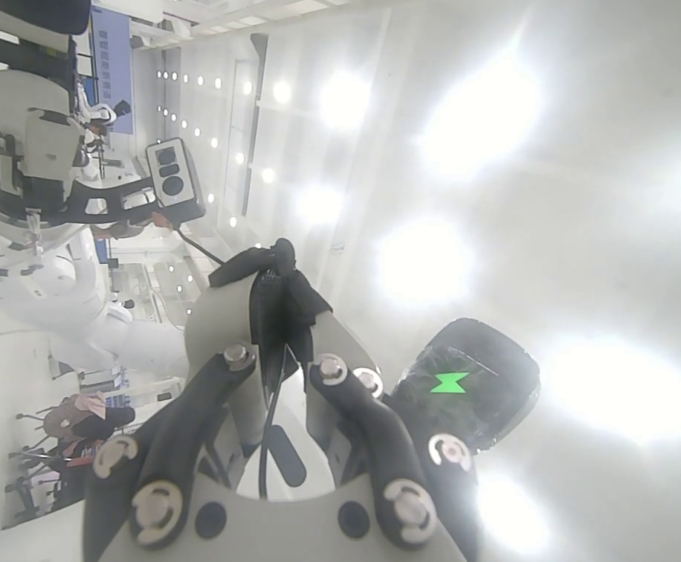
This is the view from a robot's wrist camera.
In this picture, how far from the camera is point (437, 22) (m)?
Point (437, 22) lies at roughly 4.1 meters from the camera.
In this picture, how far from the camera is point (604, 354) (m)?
Relative to the camera, point (604, 354) sits at a depth of 3.5 meters.
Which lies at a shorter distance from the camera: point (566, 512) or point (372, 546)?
Of point (566, 512) and point (372, 546), nearest the camera position is point (372, 546).
